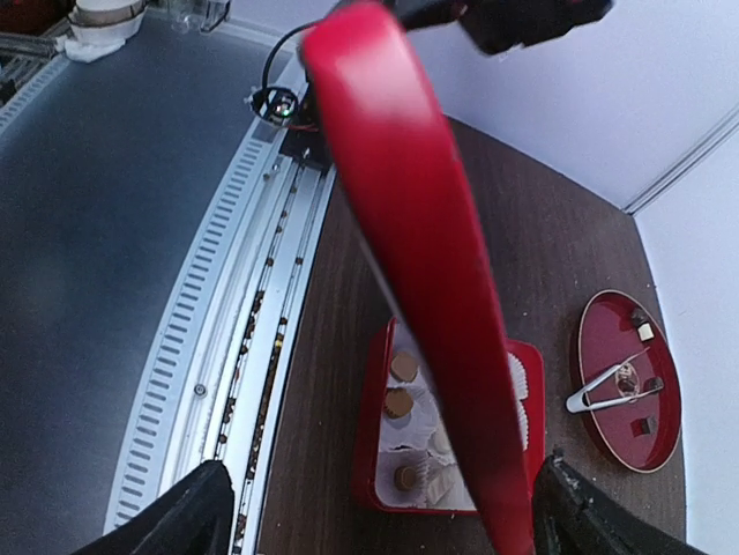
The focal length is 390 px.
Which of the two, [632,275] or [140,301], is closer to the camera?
[140,301]

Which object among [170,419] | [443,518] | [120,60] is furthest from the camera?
[120,60]

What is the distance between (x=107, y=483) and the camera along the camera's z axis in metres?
0.239

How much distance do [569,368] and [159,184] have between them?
56.9 cm

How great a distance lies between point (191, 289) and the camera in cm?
34.8

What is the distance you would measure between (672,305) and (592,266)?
0.263 metres

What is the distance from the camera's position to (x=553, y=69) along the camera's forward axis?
58.9cm

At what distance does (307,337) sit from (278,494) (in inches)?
6.02

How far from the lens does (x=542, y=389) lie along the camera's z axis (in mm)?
387

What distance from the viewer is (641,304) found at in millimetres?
640

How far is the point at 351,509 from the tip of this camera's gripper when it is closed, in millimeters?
270

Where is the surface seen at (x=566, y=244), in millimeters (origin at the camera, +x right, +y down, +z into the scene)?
(328, -52, 618)

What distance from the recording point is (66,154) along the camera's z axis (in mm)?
352

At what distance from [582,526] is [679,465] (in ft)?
2.344

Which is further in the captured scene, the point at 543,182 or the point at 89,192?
the point at 543,182

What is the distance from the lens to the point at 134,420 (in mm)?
274

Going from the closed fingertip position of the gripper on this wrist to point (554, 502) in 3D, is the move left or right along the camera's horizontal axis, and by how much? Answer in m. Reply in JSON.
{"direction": "right", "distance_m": 0.043}

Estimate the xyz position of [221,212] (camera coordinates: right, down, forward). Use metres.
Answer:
(-0.167, -0.068, 0.399)

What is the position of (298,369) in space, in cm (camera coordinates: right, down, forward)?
(-7.2, 8.9, 35.8)

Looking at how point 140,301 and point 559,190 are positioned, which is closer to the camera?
point 140,301

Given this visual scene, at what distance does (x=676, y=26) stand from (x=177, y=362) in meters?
0.892

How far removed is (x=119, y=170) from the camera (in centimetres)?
37.3

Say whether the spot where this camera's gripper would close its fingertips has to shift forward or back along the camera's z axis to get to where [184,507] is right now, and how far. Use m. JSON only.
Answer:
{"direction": "back", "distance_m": 0.023}

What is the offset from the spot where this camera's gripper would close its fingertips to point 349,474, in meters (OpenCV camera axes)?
(-0.025, 0.127, 0.234)

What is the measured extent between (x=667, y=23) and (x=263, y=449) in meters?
0.866

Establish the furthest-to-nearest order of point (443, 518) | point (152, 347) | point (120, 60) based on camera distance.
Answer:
point (120, 60) > point (443, 518) > point (152, 347)

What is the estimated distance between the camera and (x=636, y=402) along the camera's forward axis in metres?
0.513
